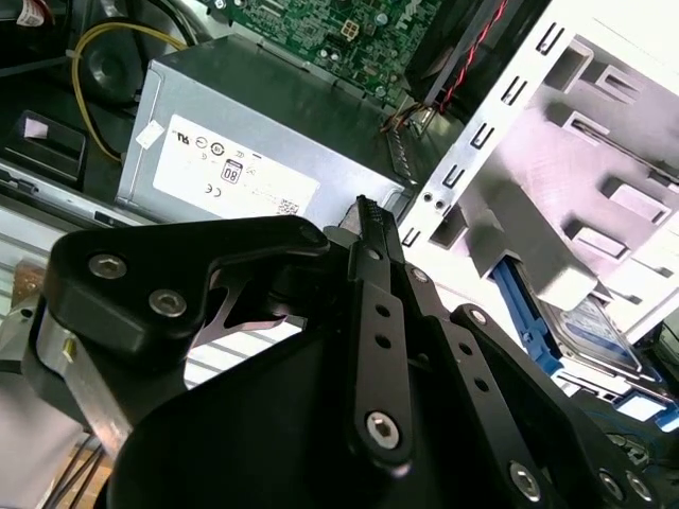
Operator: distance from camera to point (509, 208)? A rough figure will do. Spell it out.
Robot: thirty-five centimetres
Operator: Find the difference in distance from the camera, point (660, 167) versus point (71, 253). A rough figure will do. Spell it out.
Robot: twenty-eight centimetres
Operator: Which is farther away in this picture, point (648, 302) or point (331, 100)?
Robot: point (648, 302)
